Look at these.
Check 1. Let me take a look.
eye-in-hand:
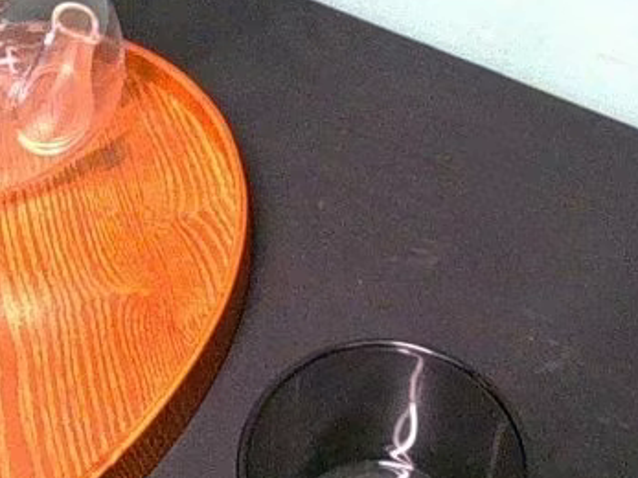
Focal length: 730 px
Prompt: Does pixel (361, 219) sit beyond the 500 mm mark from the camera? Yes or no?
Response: No.

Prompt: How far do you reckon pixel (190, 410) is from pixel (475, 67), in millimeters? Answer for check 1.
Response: 246 mm.

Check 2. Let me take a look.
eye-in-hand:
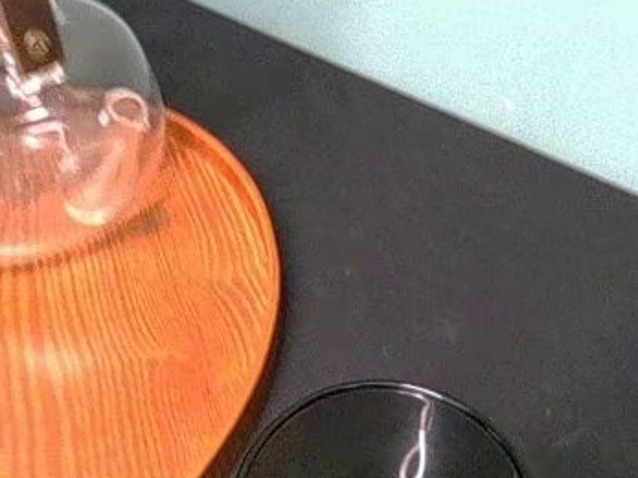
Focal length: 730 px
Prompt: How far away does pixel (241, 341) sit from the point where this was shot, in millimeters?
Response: 286 mm.

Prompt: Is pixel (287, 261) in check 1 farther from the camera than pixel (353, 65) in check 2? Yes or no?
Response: No.

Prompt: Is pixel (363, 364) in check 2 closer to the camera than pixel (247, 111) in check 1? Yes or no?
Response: Yes.

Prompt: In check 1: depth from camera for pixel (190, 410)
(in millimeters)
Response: 229 mm.

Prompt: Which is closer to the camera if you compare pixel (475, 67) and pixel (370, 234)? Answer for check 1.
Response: Pixel (370, 234).

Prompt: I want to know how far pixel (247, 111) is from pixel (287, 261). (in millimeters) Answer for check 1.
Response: 107 mm.

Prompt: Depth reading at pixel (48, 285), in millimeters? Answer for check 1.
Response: 273 mm.

